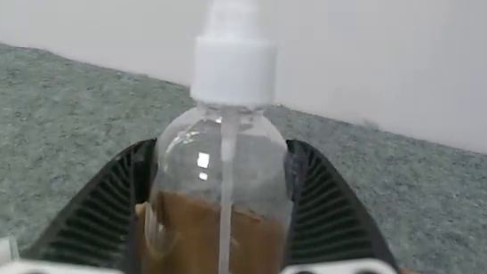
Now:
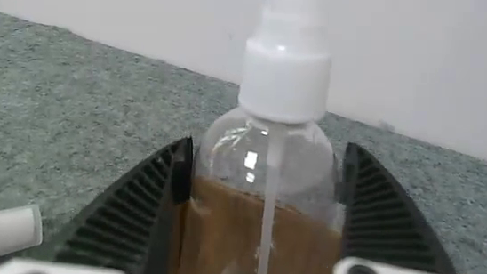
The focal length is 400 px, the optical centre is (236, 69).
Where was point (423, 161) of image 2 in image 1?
[408, 157]
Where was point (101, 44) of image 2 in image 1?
[82, 63]
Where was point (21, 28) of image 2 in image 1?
[2, 54]
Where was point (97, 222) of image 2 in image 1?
on the gripper
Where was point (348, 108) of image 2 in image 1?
[331, 108]
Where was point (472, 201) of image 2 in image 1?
[457, 194]
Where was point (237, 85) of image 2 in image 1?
hidden
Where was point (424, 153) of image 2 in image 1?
[409, 148]
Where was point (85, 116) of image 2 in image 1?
[66, 138]
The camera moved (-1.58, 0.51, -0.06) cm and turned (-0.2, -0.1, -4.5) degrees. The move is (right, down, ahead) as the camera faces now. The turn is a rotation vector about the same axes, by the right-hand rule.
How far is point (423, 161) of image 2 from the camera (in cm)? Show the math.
Match in image 1: (408, 157)
Lens distortion: small
Corrected for the turn = (408, 157) rotated by (0.2, 0.1, 4.5) degrees = (401, 169)
Disparity in x = 401 − 423 = -22 px
Pixels from centre = 401 − 236 = 165 px
Depth = (focal length × move right − pixels from centre × move ahead) / disparity = (400 × (-1.58) − 165 × (-0.06)) / (-22) = (-632 − (-9.9)) / (-22) = -622.1 / (-22) = 28.3 cm
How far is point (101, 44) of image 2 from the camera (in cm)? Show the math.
Match in image 1: (82, 63)
Lens distortion: small
Corrected for the turn = (82, 63) rotated by (0.2, 0.1, 4.5) degrees = (84, 50)
Disparity in x = 84 − 101 = -17 px
Pixels from centre = 84 − 236 = -152 px
Depth = (focal length × move right − pixels from centre × move ahead) / disparity = (400 × (-1.58) − (-152) × (-0.06)) / (-17) = (-632 − 9.12) / (-17) = -641.12 / (-17) = 37.7 cm
